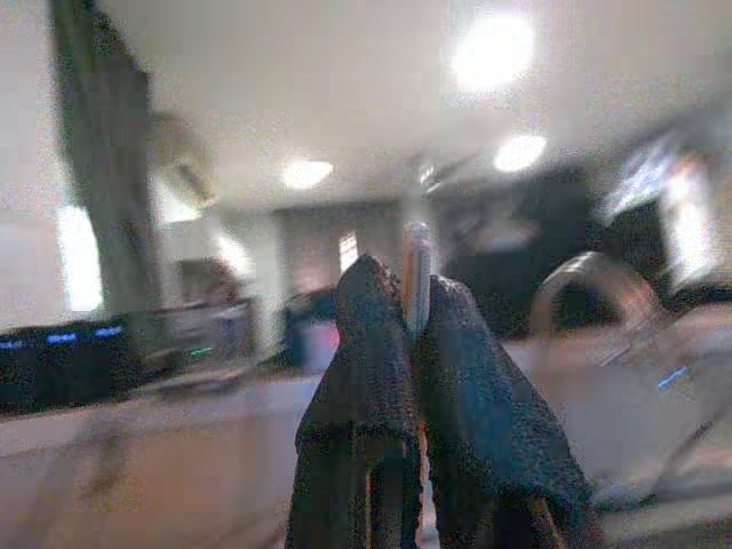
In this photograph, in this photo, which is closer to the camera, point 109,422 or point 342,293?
point 342,293

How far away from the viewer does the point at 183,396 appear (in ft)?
1.640

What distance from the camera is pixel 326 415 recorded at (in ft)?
0.210

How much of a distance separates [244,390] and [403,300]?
506mm

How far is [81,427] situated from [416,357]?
0.569 metres

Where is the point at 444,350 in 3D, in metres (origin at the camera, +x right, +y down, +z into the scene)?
(0.012, 0.011, 0.072)

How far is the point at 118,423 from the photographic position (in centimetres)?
52.0

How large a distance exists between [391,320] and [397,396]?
0.016m

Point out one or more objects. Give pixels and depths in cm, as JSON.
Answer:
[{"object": "thin utensil", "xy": [416, 276], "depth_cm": 8.0}]

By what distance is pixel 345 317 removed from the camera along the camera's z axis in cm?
7.9

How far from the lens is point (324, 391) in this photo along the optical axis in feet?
0.221

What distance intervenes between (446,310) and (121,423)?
1.823 feet

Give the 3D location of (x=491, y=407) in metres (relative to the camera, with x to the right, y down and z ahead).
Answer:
(0.016, 0.017, 0.063)

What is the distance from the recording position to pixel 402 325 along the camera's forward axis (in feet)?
0.258

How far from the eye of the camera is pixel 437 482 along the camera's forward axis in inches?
2.58

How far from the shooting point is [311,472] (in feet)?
0.200
